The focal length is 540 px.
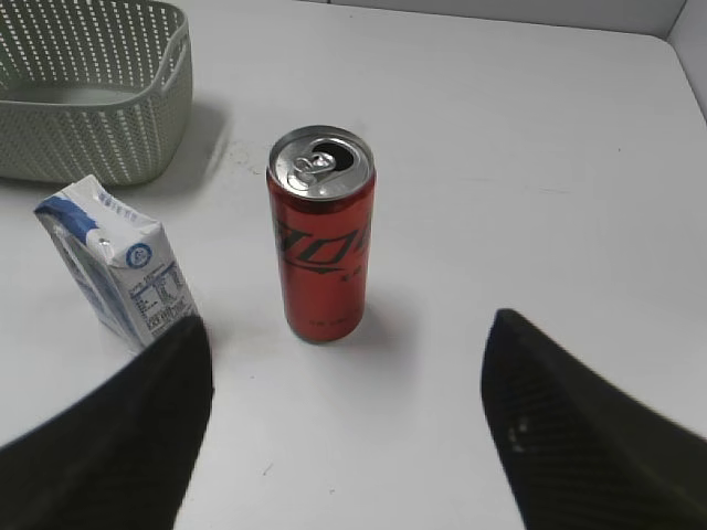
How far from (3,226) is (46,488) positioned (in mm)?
413

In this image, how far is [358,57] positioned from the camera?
0.57m

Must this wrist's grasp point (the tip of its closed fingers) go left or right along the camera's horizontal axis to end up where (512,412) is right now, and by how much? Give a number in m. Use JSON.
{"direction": "right", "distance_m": 0.031}

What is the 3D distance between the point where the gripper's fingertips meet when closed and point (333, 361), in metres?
0.22

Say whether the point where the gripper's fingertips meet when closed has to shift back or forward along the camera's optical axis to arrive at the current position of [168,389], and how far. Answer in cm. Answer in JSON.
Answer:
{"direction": "back", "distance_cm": 2.8}

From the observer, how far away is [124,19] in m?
0.47

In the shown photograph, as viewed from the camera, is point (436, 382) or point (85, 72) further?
point (85, 72)

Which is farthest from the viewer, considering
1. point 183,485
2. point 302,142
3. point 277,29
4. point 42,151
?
point 277,29

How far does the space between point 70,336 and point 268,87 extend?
11.79 inches

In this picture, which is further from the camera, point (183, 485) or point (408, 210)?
point (408, 210)

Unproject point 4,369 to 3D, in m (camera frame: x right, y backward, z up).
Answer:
(-0.211, -0.329, -0.075)

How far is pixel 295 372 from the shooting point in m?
0.33

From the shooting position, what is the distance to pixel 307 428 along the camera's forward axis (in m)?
0.31

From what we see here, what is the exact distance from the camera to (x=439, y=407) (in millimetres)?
318

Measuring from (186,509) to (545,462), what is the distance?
0.24 meters

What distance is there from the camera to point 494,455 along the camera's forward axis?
0.987 feet

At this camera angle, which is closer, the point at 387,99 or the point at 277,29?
the point at 387,99

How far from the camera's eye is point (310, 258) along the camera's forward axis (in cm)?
27.1

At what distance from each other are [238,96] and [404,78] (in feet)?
0.55

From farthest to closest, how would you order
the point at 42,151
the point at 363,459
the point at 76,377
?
the point at 42,151, the point at 76,377, the point at 363,459

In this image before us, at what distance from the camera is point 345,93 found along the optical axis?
532 millimetres

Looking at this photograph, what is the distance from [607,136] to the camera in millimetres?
495

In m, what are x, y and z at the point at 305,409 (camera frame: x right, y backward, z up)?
(-0.029, -0.316, -0.096)

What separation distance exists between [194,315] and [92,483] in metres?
0.28

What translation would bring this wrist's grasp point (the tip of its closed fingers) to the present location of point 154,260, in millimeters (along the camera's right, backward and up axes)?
(-101, -156, 18)

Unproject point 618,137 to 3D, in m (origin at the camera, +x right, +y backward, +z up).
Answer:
(0.237, -0.494, 0.097)

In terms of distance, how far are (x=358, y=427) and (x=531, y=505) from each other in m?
0.22
